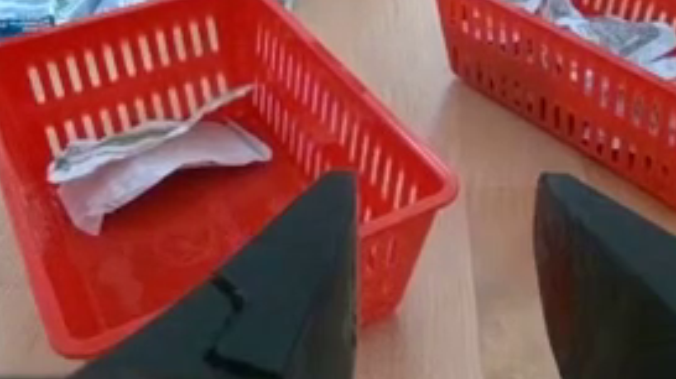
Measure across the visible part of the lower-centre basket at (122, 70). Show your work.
True size ≈ 11.1 cm
Opposite edges: (12, 228), (399, 124)
Apparent size = √((399 - 12)² + (228 - 124)²) = 401 px
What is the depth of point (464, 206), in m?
0.294
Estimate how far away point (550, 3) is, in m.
0.350
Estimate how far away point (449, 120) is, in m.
0.336
